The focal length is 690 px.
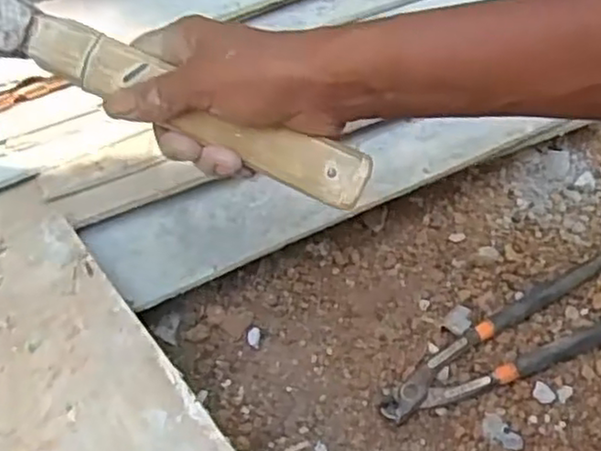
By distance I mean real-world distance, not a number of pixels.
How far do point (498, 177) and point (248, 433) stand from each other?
319mm

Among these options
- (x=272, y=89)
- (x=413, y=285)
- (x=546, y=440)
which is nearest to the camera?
(x=272, y=89)

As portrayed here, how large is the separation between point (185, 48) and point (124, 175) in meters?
0.224

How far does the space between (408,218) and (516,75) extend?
268mm

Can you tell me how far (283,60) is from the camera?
0.361 metres

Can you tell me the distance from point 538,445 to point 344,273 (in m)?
0.208

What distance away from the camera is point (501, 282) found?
56.8 cm

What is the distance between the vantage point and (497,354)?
0.534 metres

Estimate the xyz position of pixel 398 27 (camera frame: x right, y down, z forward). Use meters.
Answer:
(0.052, -0.105, 0.364)

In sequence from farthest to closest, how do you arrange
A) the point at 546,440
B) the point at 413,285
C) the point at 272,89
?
the point at 413,285
the point at 546,440
the point at 272,89

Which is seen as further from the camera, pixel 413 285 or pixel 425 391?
pixel 413 285

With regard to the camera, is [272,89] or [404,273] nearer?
[272,89]

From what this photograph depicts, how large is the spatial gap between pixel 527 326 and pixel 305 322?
0.181 m

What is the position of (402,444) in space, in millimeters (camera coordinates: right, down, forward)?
(77, 165, 508)

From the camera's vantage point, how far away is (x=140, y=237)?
1.869 feet

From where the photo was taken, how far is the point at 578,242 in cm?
58.0

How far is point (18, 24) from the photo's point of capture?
0.402 metres

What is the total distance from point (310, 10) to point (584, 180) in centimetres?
29.9

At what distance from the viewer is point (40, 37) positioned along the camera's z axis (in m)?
0.401

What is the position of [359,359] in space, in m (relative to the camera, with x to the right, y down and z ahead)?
(0.048, 0.109, 0.551)

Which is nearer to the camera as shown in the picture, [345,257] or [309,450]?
[309,450]

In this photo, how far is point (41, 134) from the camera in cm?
60.9

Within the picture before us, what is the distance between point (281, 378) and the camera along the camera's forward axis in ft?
1.798
